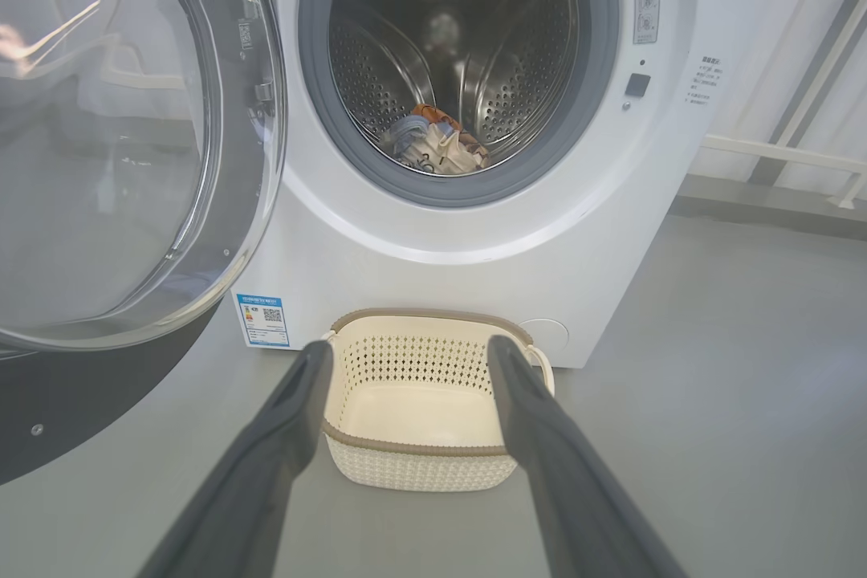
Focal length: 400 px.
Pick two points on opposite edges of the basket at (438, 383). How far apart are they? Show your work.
Actual span ≈ 23.0 cm
Endpoints: (437, 491), (439, 311)
Apparent span = √((439 − 437)² + (491 − 311)²) = 180 px
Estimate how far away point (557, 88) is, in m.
0.456
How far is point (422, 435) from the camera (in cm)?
54.9
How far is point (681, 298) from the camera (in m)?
0.884
